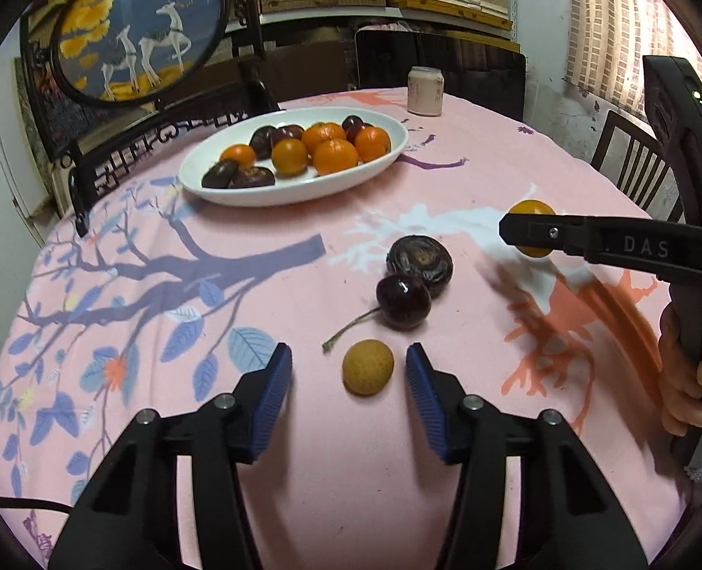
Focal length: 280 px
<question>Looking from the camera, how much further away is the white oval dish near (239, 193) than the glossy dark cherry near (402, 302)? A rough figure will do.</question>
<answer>52 mm</answer>
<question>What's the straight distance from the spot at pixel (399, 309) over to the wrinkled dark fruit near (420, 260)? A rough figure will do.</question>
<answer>38 mm</answer>
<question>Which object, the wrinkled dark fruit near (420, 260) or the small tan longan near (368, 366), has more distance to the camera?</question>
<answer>The wrinkled dark fruit</answer>
